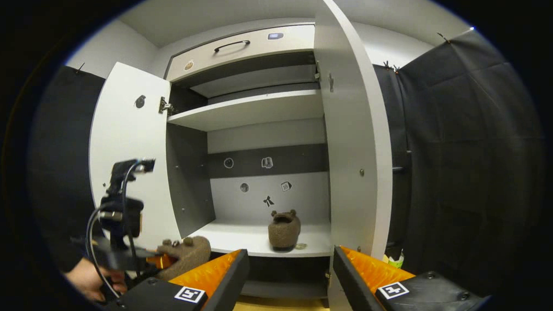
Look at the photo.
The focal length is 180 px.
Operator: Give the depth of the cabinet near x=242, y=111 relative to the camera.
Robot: Roughly 51.1 centimeters.
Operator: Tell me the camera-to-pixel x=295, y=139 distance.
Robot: Roughly 69.1 centimeters.
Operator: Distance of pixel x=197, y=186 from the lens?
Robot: Roughly 63.3 centimeters.
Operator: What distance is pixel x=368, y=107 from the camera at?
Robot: Roughly 13.0 centimeters.
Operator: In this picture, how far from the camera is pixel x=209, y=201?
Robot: Roughly 70.3 centimeters.
